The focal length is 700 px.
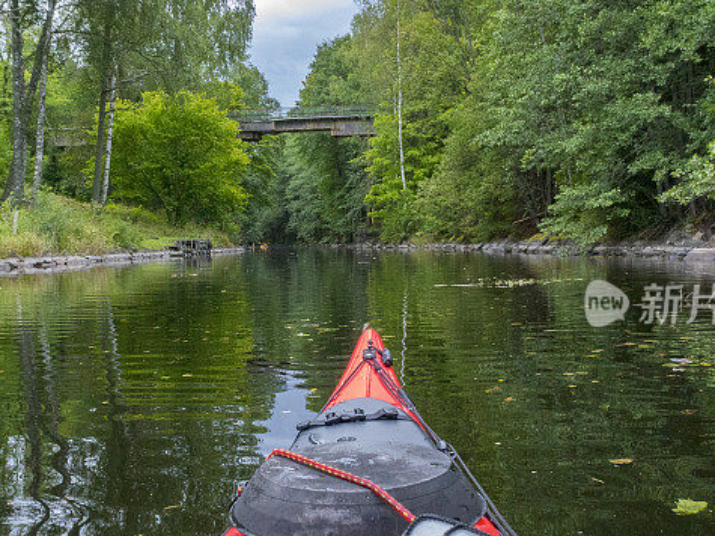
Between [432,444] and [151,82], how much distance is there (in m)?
23.4

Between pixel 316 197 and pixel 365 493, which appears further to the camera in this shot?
pixel 316 197

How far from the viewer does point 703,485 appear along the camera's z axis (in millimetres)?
3009

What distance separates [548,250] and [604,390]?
1953 centimetres

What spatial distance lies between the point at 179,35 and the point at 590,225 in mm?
13069

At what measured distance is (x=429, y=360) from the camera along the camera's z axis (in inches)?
228

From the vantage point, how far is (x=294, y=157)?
2148 inches

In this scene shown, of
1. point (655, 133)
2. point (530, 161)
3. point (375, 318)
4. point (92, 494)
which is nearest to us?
point (92, 494)

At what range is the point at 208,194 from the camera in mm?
33381

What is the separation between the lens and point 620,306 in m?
9.06

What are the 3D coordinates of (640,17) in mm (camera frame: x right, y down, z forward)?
(7159, -6343, 18537)

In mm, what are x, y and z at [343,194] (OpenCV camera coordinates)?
(-963, -4819, 46744)

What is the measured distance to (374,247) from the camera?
40334 mm

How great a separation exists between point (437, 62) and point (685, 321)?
2586 centimetres

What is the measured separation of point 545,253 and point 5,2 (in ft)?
58.2

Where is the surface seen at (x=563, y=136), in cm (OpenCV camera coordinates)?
(573, -365, 2008)

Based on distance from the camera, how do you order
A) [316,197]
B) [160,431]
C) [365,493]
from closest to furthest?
[365,493]
[160,431]
[316,197]

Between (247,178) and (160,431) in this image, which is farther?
(247,178)

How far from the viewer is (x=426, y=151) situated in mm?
35715

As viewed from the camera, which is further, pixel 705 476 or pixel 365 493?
pixel 705 476

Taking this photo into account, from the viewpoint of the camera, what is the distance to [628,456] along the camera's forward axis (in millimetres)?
3404

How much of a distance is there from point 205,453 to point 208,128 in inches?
1151

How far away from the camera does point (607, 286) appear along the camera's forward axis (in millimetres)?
11417
